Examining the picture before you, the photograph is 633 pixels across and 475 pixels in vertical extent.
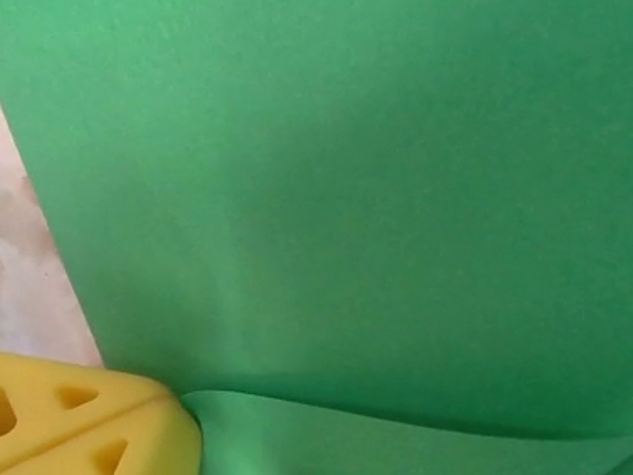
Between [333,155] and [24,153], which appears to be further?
[24,153]

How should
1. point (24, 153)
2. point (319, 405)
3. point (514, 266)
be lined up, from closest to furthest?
1. point (514, 266)
2. point (319, 405)
3. point (24, 153)

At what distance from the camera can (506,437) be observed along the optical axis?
0.243 ft

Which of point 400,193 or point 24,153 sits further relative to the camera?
point 24,153

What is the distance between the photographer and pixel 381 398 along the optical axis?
0.08 meters

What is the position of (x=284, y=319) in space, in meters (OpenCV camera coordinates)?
(-0.004, 0.011, 0.090)

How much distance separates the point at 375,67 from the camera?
0.07 m

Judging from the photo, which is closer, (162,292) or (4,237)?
(162,292)

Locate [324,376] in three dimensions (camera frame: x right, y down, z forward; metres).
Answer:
(0.001, 0.019, 0.089)

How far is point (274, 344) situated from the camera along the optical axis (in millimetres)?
92

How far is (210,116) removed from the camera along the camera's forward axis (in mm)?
85

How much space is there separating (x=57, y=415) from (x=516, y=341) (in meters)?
0.06

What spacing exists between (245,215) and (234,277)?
0.033 feet

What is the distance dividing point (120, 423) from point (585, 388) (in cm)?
6.0

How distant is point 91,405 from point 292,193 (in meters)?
0.04

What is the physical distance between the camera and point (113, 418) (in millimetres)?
90

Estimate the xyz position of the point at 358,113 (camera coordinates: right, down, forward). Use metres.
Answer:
(0.005, -0.014, 0.073)

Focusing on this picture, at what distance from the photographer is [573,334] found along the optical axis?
0.220 ft

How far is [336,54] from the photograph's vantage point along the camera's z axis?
0.07 metres

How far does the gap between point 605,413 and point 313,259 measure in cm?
3.7

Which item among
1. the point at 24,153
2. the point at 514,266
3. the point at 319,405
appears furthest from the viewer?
the point at 24,153

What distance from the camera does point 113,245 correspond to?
4.17 inches
